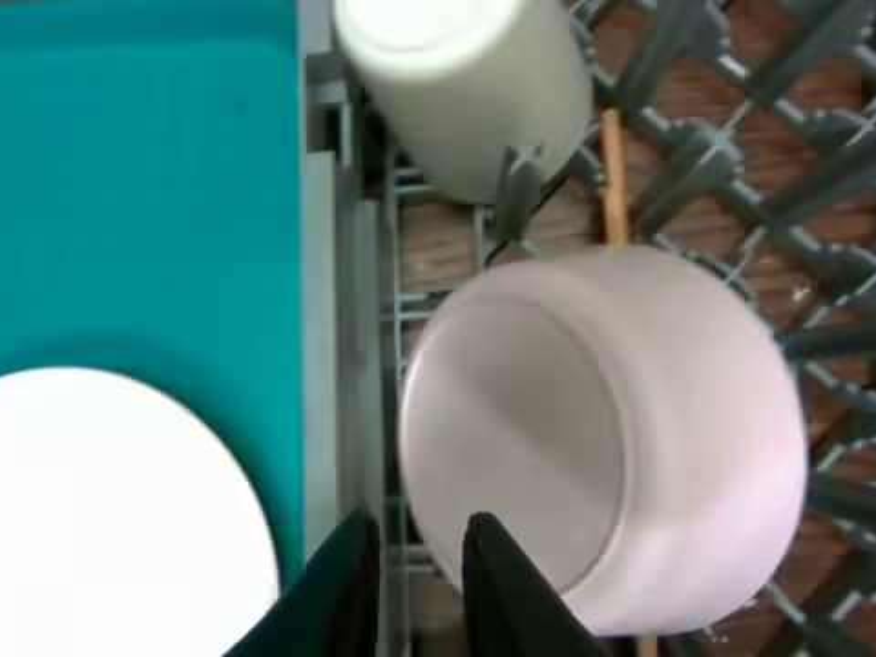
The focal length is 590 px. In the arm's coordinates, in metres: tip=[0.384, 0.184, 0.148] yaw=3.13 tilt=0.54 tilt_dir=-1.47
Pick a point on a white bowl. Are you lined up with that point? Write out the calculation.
White bowl: at (606, 438)
Spot straight below the gripper: (436, 476)
Gap right in the image ≈ 0.040 m
Gap up in the image ≈ 0.013 m
Image right, in the arm's axes = (cos(yaw), sin(yaw)) = (cos(3.13), sin(3.13)) = (-1.000, 0.012)
Image up, in the arm's axes = (-sin(yaw), cos(yaw)) = (-0.012, -1.000)
Move = gap right × image right + gap up × image up = 0.040 × (-1.000, 0.012) + 0.013 × (-0.012, -1.000) = (-0.040, -0.013) m
Goal = tip + move = (0.384, 0.184) + (-0.040, -0.013) = (0.344, 0.171) m
Distance to move = √((-0.040)² + (-0.013)²) = 0.042 m
Lined up (within 0.02 m)? 0.042 ≥ 0.02, so no
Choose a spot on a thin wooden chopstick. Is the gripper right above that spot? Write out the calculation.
Thin wooden chopstick: at (612, 174)
Spot straight below the gripper: (436, 476)
Gap right in the image ≈ 0.065 m
Gap up in the image ≈ 0.108 m
Image right, in the arm's axes = (cos(yaw), sin(yaw)) = (cos(3.13), sin(3.13)) = (-1.000, 0.012)
Image up, in the arm's axes = (-sin(yaw), cos(yaw)) = (-0.012, -1.000)
Move = gap right × image right + gap up × image up = 0.065 × (-1.000, 0.012) + 0.108 × (-0.012, -1.000) = (-0.066, -0.107) m
Goal = tip + move = (0.384, 0.184) + (-0.066, -0.107) = (0.318, 0.077) m
Distance to move = √((-0.066)² + (-0.107)²) = 0.126 m
Lined up (within 0.02 m)? 0.126 ≥ 0.02, so no
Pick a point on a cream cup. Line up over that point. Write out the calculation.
Cream cup: at (468, 83)
Spot straight below the gripper: (436, 476)
Gap right in the image ≈ 0.009 m
Gap up in the image ≈ 0.107 m
Image right, in the arm's axes = (cos(yaw), sin(yaw)) = (cos(3.13), sin(3.13)) = (-1.000, 0.012)
Image up, in the arm's axes = (-sin(yaw), cos(yaw)) = (-0.012, -1.000)
Move = gap right × image right + gap up × image up = 0.009 × (-1.000, 0.012) + 0.107 × (-0.012, -1.000) = (-0.010, -0.107) m
Goal = tip + move = (0.384, 0.184) + (-0.010, -0.107) = (0.374, 0.077) m
Distance to move = √((-0.010)² + (-0.107)²) = 0.107 m
Lined up before moving (within 0.02 m)? 0.107 ≥ 0.02, so no
